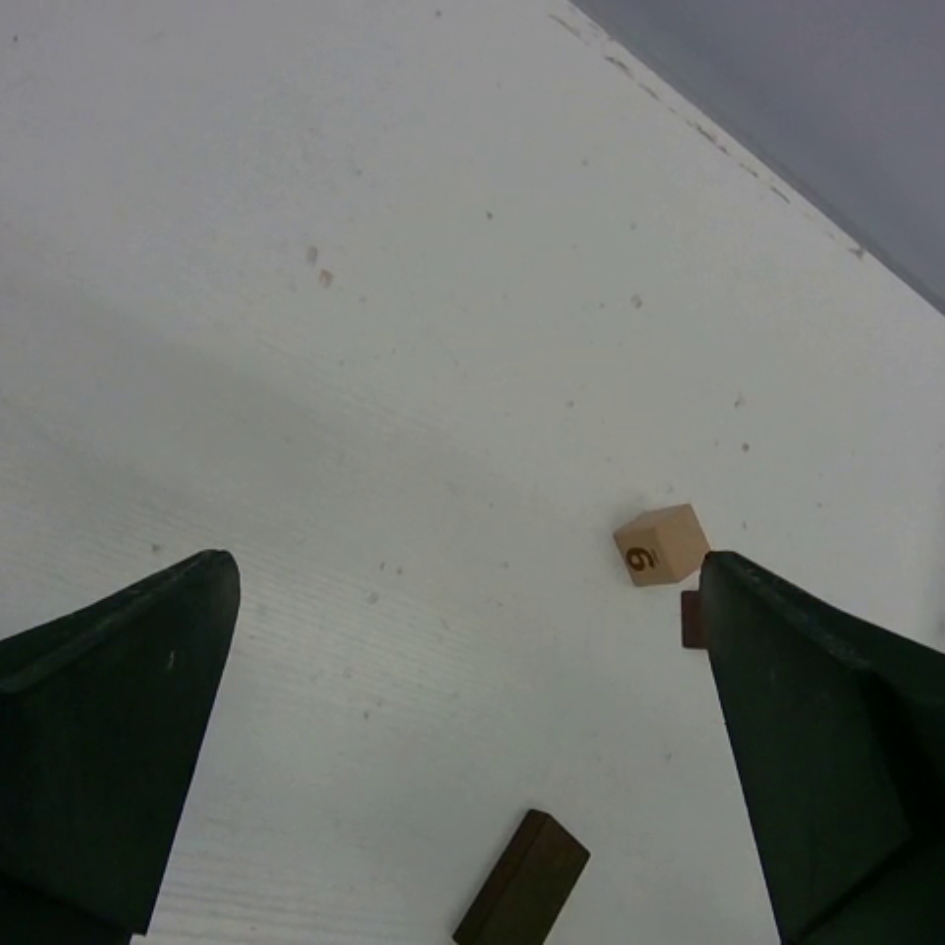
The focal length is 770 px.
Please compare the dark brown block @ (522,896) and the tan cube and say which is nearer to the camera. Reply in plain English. Of the tan cube and the dark brown block @ (522,896), the one nearer the lens is the dark brown block.
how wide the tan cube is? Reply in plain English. A grasp on the tan cube requires a jaw opening of about 4.1 centimeters.
